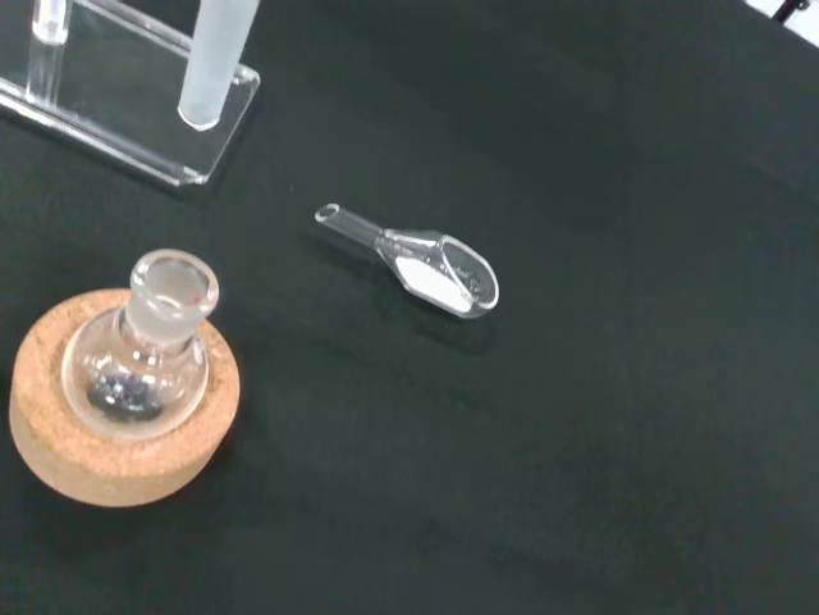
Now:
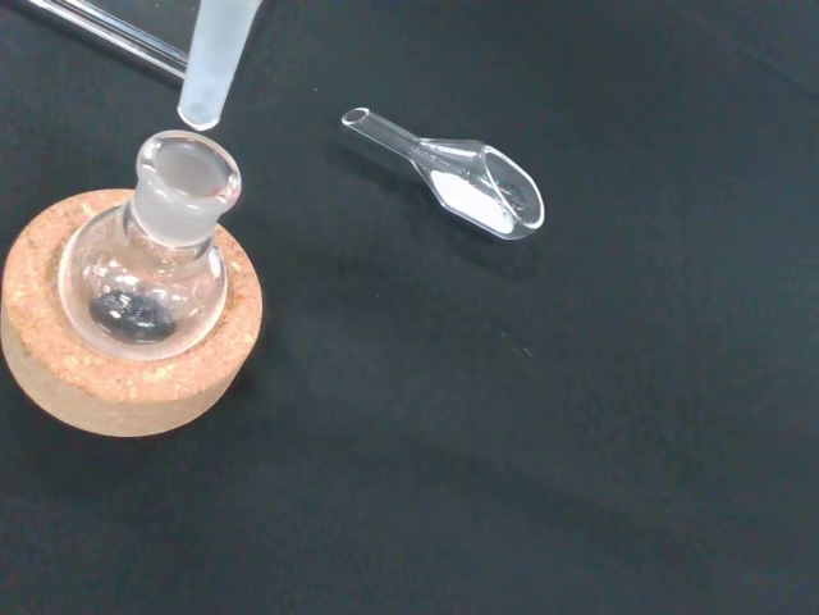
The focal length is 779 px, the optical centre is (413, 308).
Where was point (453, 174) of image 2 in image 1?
[416, 260]
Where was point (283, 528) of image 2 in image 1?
[257, 587]
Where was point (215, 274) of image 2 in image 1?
[198, 362]
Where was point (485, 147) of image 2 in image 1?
[443, 237]
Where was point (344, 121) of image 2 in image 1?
[317, 216]
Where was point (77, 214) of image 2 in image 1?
[78, 314]
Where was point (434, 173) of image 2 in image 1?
[398, 259]
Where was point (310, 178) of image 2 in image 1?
[285, 267]
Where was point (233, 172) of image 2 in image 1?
[211, 285]
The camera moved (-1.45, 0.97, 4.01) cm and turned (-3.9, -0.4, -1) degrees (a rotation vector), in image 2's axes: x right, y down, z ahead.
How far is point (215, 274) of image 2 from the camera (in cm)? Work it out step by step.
Match in image 1: (198, 362)
Lens distortion: small
Corrected for the turn = (198, 362) rotated by (3.9, 0.4, 1) degrees = (204, 305)
Shift in y = 305 - 274 = 31 px
Pixels from centre = 305 - 308 = -3 px
Depth = (focal length * move down - pixels from centre * move ahead) / shift = (779 * 0.97 - (-3) * 4.01) / 31 = (755.63 - (-12.03)) / 31 = 767.66 / 31 = 24.8 cm
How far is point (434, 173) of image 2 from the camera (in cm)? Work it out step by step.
Match in image 1: (398, 259)
Lens distortion: small
Corrected for the turn = (398, 259) rotated by (3.9, 0.4, 1) degrees = (405, 205)
Shift in y = 205 - 173 = 32 px
Pixels from centre = 205 - 308 = -103 px
Depth = (focal length * move down - pixels from centre * move ahead) / shift = (779 * 0.97 - (-103) * 4.01) / 32 = (755.63 - (-413.03)) / 32 = 1168.66 / 32 = 36.5 cm
